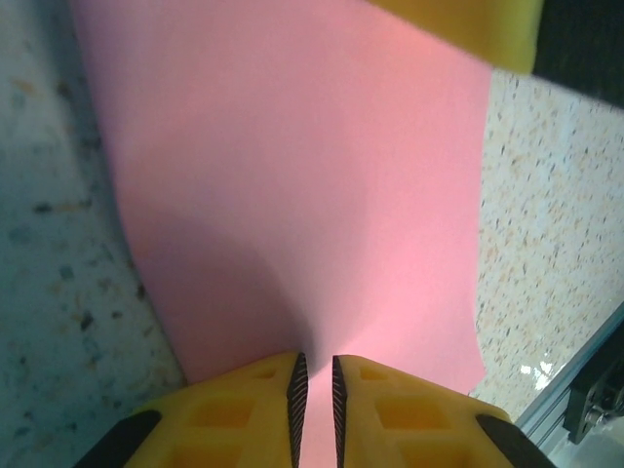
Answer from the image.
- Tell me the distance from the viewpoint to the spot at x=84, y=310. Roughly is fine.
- about 6 cm
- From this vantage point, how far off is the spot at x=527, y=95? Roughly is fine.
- about 11 cm
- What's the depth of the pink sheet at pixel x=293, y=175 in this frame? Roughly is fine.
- about 7 cm
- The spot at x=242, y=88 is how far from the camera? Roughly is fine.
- about 6 cm
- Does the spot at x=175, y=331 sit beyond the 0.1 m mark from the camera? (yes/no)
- no
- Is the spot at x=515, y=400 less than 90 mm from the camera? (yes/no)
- no
